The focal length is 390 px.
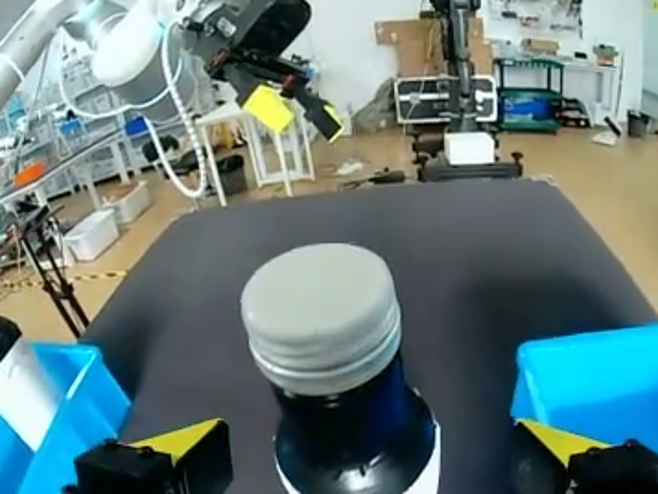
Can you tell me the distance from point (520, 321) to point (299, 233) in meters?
0.326

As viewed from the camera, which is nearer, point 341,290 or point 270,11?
point 341,290

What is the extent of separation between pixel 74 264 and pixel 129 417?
2849 mm

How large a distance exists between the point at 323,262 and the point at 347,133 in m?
3.979

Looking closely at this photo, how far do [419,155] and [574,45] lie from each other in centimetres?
256.3

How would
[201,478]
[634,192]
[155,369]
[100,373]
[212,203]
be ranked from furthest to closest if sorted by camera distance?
1. [212,203]
2. [634,192]
3. [155,369]
4. [100,373]
5. [201,478]

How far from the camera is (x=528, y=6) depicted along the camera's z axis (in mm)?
3166

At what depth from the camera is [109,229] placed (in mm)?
2630

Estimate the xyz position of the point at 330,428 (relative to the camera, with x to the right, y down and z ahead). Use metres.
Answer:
(-0.001, 0.048, 0.097)

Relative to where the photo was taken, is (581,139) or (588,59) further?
(588,59)

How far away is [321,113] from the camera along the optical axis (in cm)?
40.0

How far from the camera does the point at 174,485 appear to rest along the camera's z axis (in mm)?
67

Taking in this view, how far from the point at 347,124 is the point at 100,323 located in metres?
3.747

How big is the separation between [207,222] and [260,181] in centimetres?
240.1

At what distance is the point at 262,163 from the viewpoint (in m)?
2.943

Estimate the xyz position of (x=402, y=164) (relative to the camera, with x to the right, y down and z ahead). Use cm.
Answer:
(54.1, -62.6, 286.8)

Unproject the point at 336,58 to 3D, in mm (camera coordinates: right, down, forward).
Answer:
(17, -1981, 3749)

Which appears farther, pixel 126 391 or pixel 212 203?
pixel 212 203

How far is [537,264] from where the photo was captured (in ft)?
1.308

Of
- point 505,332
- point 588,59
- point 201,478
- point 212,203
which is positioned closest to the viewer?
point 201,478

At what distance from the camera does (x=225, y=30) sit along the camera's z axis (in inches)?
13.61

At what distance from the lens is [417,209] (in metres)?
0.561

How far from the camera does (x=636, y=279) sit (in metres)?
1.352
